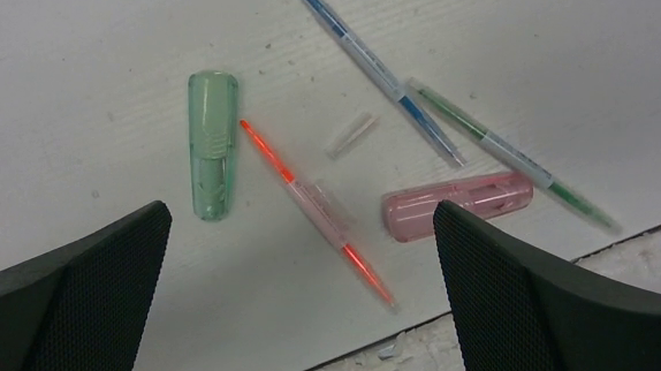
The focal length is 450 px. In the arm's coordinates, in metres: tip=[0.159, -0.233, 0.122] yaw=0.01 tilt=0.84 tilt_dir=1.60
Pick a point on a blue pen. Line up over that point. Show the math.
Blue pen: at (394, 89)
Spot straight below the gripper: (308, 200)
Offset right in the picture ~ 0.050 m
Offset up in the picture ~ 0.065 m
Picture right, in the arm's axes = (cos(yaw), sin(yaw)) = (cos(0.01), sin(0.01)) = (1.000, 0.010)
Picture up, in the arm's axes = (-sin(yaw), cos(yaw)) = (-0.010, 1.000)
Move = offset right * picture right + offset up * picture up = 0.050 * (1.000, 0.010) + 0.065 * (-0.010, 1.000) = (0.049, 0.066) m
New position = tip + move = (0.159, -0.233) + (0.049, 0.066) = (0.208, -0.167) m
Length of the move = sqrt(0.049**2 + 0.066**2) = 0.082 m
Already lined up (within 0.02 m)? 0.082 >= 0.02, so no
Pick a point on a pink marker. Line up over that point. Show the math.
Pink marker: at (495, 195)
Spot straight below the gripper: (308, 200)
Offset right in the picture ~ 0.108 m
Offset up in the picture ~ 0.004 m
Picture right, in the arm's axes = (cos(yaw), sin(yaw)) = (cos(0.01), sin(0.01)) = (1.000, 0.010)
Picture up, in the arm's axes = (-sin(yaw), cos(yaw)) = (-0.010, 1.000)
Move = offset right * picture right + offset up * picture up = 0.108 * (1.000, 0.010) + 0.004 * (-0.010, 1.000) = (0.108, 0.005) m
New position = tip + move = (0.159, -0.233) + (0.108, 0.005) = (0.267, -0.228) m
Length of the move = sqrt(0.108**2 + 0.005**2) = 0.108 m
Already lined up (within 0.02 m)? 0.108 >= 0.02, so no
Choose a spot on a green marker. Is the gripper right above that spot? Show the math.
Green marker: at (493, 144)
Spot straight below the gripper: (308, 200)
Offset right in the picture ~ 0.108 m
Offset up in the picture ~ 0.033 m
Picture right, in the arm's axes = (cos(yaw), sin(yaw)) = (cos(0.01), sin(0.01)) = (1.000, 0.010)
Picture up, in the arm's axes = (-sin(yaw), cos(yaw)) = (-0.010, 1.000)
Move = offset right * picture right + offset up * picture up = 0.108 * (1.000, 0.010) + 0.033 * (-0.010, 1.000) = (0.108, 0.034) m
New position = tip + move = (0.159, -0.233) + (0.108, 0.034) = (0.267, -0.199) m
Length of the move = sqrt(0.108**2 + 0.034**2) = 0.113 m
Lined up (within 0.02 m)? 0.113 >= 0.02, so no
